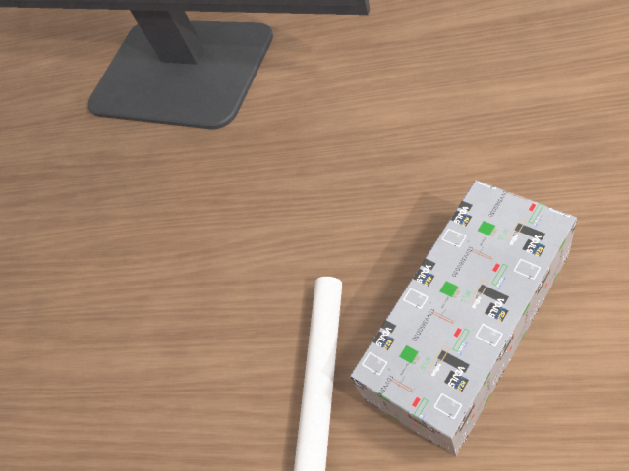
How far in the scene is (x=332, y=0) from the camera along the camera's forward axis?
1.952ft

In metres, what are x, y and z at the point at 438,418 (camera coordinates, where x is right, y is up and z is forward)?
(0.087, -0.128, 0.433)

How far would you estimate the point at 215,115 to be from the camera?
0.715m

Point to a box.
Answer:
(465, 314)

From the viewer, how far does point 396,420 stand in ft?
1.647

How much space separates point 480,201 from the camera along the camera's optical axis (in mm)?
511

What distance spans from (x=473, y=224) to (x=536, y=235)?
0.048m

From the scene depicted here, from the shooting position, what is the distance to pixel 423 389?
0.446 m

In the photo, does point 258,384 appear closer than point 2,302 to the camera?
Yes

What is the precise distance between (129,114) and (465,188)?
420mm

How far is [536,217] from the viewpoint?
1.614 feet

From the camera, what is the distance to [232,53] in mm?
763

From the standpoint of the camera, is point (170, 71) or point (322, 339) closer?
point (322, 339)

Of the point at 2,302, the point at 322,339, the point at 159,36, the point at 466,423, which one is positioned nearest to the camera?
the point at 466,423

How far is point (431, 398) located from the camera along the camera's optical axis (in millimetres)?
441

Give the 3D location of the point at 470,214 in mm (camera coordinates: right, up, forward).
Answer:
(127, 17, 507)

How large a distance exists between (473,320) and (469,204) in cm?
10.2

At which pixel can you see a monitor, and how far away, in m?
(183, 59), 0.769 m

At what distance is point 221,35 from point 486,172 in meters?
0.392
